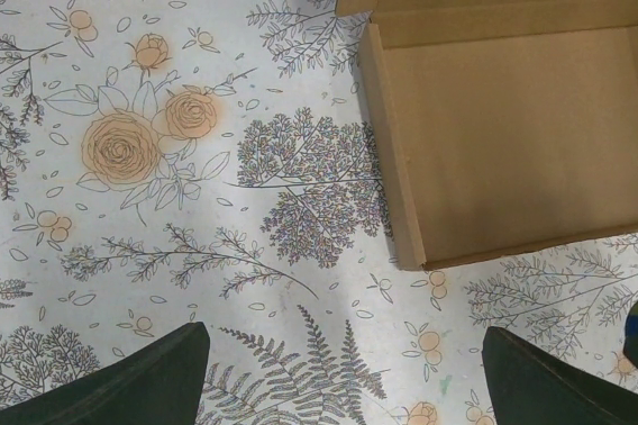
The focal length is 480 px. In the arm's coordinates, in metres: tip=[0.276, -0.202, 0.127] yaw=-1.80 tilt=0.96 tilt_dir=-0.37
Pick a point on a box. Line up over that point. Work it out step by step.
Box: pixel (539, 98)
Spot straight below the gripper: (307, 325)
Error right in the picture ≈ 0.143 m
Error up in the picture ≈ 0.141 m
Picture right, in the arm's axes = (cos(yaw), sin(yaw)) = (cos(-1.80), sin(-1.80)) = (-0.227, -0.974)
Picture up, in the arm's axes = (-sin(yaw), cos(yaw)) = (0.974, -0.227)
Move = error right × picture right + error up × picture up = 0.143 × (-0.227, -0.974) + 0.141 × (0.974, -0.227) = (0.105, -0.171) m
New position = tip + move = (0.276, -0.202) + (0.105, -0.171) = (0.381, -0.373) m
Distance to move = √(0.105² + (-0.171)²) = 0.201 m
Lined up already (within 0.02 m)? 0.201 ≥ 0.02, so no
